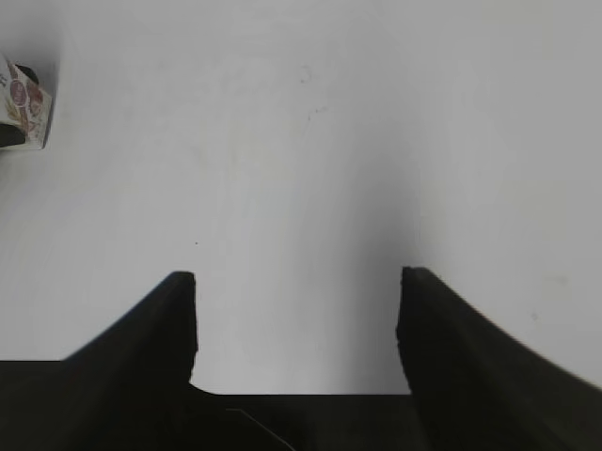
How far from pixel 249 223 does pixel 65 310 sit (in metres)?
0.164

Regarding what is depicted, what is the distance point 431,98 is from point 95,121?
0.302 m

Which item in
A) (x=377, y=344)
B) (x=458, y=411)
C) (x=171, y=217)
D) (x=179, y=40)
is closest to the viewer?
(x=458, y=411)

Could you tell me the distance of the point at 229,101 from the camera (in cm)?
42.0

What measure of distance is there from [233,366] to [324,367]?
71 millimetres

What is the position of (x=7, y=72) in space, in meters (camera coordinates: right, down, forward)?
(-0.233, -0.107, 0.367)

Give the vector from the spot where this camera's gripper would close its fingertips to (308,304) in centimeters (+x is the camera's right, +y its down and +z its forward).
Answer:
(0.5, 5.2, 24.7)

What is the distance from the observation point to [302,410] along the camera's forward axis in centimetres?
35.1

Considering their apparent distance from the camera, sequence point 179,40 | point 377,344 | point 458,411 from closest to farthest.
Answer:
point 458,411 → point 377,344 → point 179,40

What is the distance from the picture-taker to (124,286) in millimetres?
380

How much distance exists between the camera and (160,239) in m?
0.389

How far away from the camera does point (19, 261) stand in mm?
390

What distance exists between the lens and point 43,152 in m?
0.415

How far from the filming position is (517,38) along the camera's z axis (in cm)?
42.1

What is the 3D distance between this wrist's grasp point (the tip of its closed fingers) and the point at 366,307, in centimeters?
25.5

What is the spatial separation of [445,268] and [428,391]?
283 millimetres

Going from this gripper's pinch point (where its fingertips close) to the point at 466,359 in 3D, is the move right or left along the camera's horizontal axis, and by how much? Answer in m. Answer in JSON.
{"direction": "right", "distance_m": 0.029}

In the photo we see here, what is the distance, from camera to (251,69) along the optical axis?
1.402ft

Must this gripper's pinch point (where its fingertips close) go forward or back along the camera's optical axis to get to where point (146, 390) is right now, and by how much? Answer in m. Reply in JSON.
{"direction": "back", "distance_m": 0.036}

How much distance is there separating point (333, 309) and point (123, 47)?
313 mm

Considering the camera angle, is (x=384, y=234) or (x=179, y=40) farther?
(x=179, y=40)

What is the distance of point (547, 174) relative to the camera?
1.264 ft

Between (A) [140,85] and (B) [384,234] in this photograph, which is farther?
(A) [140,85]

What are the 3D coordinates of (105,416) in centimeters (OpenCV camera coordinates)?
(-2.9, 3.0, 6.8)

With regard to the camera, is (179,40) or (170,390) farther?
(179,40)

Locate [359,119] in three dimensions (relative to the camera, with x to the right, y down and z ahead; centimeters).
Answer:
(5.0, -7.8, 40.8)

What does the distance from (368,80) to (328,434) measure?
0.296 m
